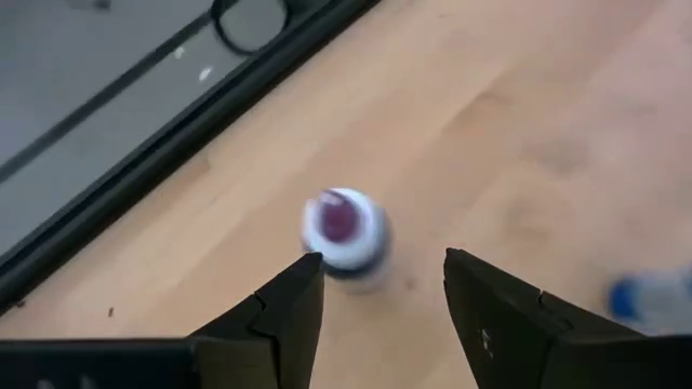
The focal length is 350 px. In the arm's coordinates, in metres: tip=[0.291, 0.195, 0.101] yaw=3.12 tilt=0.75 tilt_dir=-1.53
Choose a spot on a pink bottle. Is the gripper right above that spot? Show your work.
Pink bottle: pixel (345, 229)
Where the gripper would land: (377, 300)
Error right in the image ~ -0.013 m
Error up in the image ~ 0.017 m
Image right, in the arm's axes = (cos(yaw), sin(yaw)) = (cos(3.12), sin(3.12)) = (-1.000, 0.022)
Image up, in the arm's axes = (-sin(yaw), cos(yaw)) = (-0.022, -1.000)
Move = error right * image right + error up * image up = -0.013 * (-1.000, 0.022) + 0.017 * (-0.022, -1.000) = (0.013, -0.017) m
Target = tip + move = (0.291, 0.195) + (0.013, -0.017) = (0.304, 0.178) m
Length of the move = sqrt(0.013**2 + (-0.017)**2) = 0.021 m
Lined up (within 0.02 m)? 0.021 >= 0.02, so no
